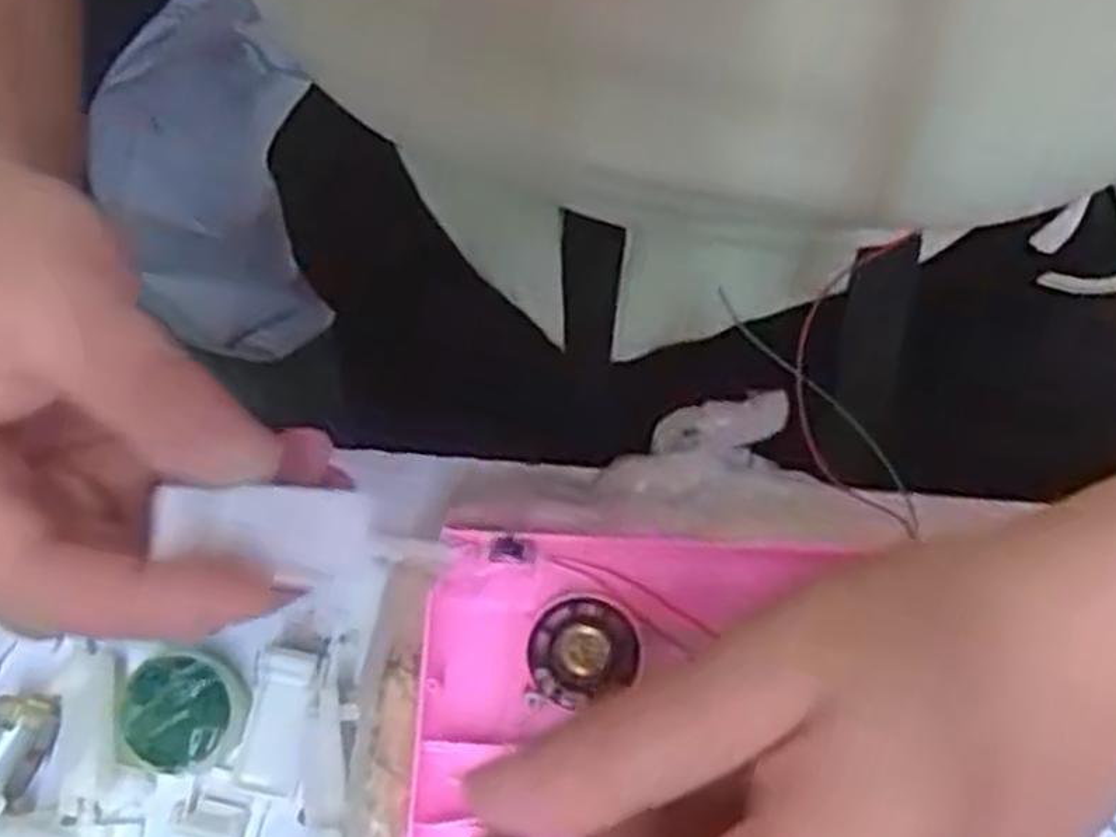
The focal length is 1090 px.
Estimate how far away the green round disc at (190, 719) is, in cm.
30.4
